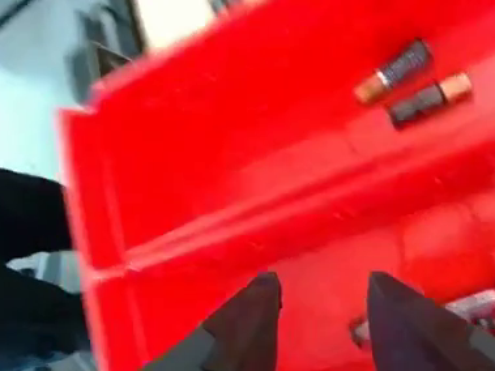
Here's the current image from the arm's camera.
In the tool frame, the up-or-down offset from the tool line to the small silvery cylindrical battery @ (x=485, y=298) is 6.4 centimetres down.
The remaining forward travel before the fingers are even with the small silvery cylindrical battery @ (x=485, y=298) is 10.1 centimetres.
Relative to the jaws, the side-to-side position of the small silvery cylindrical battery @ (x=485, y=298) is 9.5 centimetres right.
